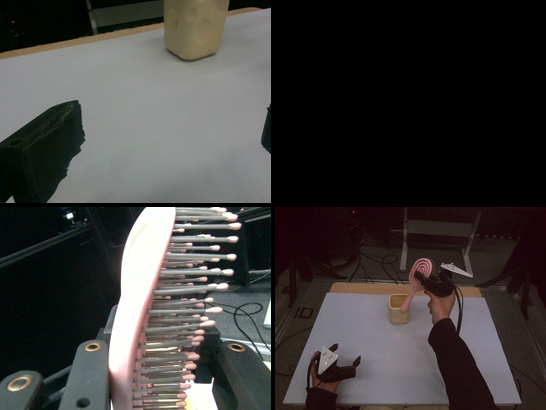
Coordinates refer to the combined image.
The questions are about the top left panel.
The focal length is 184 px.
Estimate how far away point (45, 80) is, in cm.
28.1
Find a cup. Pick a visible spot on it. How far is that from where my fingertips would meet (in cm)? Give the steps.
Where the fingertips would meet: at (171, 112), depth ≈ 11.2 cm
Cup: at (196, 27), depth ≈ 27.1 cm
Ahead = object depth − fingertip depth = 27.1 − 11.2 = 15.9 cm
Right of the fingertips ≈ 5.1 cm
Down from the fingertips ≈ -11.7 cm
Distance = √(ahead² + right² + down²) = √(15.9² + 5.1² + (-11.7)²) = 20.4 cm
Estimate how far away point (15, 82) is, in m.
0.279
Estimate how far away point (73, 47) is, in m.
0.373
